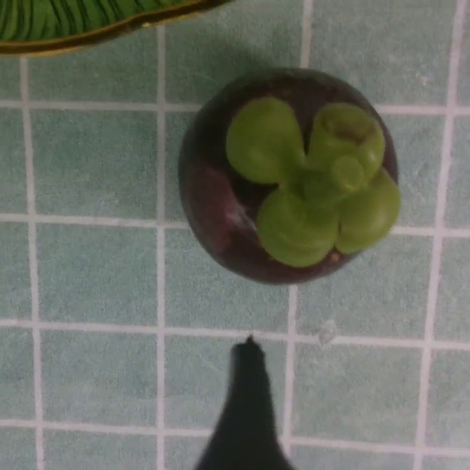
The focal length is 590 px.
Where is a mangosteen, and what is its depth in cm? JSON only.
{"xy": [288, 162], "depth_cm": 14.7}
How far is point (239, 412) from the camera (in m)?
0.090
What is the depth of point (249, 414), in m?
0.089
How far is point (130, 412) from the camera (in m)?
0.229
